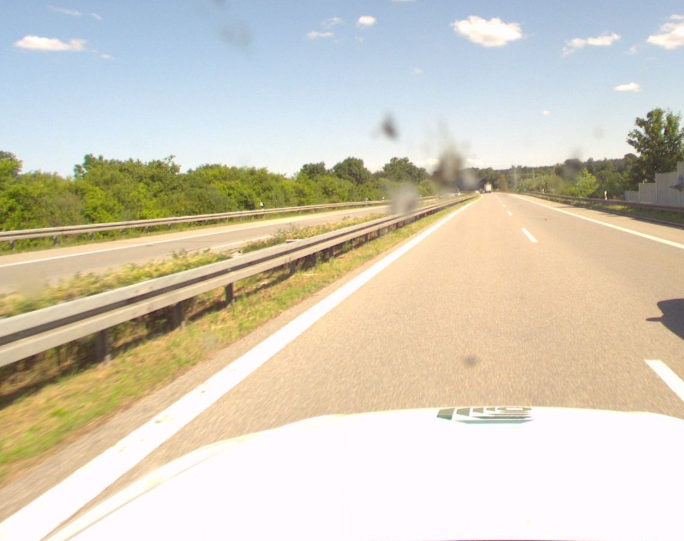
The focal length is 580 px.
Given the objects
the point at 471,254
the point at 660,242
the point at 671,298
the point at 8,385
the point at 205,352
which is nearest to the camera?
the point at 8,385

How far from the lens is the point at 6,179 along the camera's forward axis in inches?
1169

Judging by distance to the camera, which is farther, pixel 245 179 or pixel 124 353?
pixel 245 179

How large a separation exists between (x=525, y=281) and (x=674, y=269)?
3.11m

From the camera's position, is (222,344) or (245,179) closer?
(222,344)

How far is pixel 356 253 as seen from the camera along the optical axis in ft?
48.7

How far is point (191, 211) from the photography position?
42.3m

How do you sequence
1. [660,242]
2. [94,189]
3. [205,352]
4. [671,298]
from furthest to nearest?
[94,189] → [660,242] → [671,298] → [205,352]

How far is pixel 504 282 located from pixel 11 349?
22.1 ft

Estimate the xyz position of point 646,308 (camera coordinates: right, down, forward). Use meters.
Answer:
(3.80, 0.52, 6.76)

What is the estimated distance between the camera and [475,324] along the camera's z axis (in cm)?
657

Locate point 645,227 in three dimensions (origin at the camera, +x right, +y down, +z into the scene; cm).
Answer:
(1131, -142, 1986)

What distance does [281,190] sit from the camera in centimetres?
5835

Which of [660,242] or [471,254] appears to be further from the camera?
[660,242]

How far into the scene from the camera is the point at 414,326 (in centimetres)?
661

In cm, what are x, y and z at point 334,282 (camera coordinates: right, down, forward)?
(-2, 18, 1019)

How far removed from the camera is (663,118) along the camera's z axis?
125 feet

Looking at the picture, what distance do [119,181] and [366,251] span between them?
2615 cm

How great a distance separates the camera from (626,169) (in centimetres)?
3932

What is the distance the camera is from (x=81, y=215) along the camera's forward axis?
1297 inches

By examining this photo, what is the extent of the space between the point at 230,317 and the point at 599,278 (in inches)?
227

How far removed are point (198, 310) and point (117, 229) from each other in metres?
22.1

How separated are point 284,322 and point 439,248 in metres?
8.58
